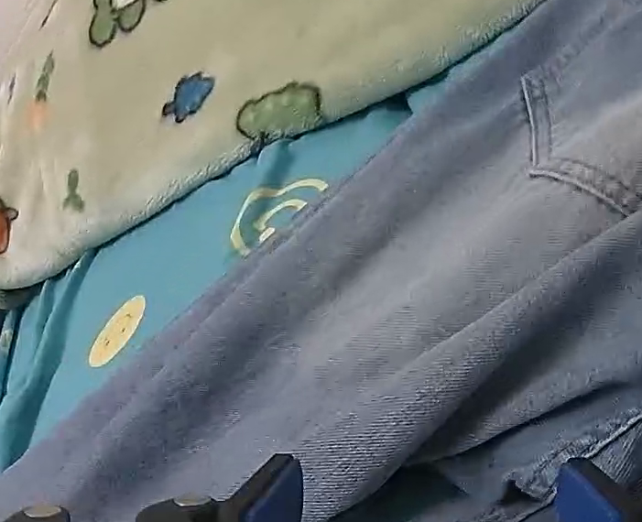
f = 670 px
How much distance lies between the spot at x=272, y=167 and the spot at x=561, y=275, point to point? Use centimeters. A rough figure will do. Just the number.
31
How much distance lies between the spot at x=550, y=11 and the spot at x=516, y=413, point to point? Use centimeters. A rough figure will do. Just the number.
22
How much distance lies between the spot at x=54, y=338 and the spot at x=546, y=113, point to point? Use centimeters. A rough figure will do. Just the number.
45
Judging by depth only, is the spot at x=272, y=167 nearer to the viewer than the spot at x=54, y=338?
Yes
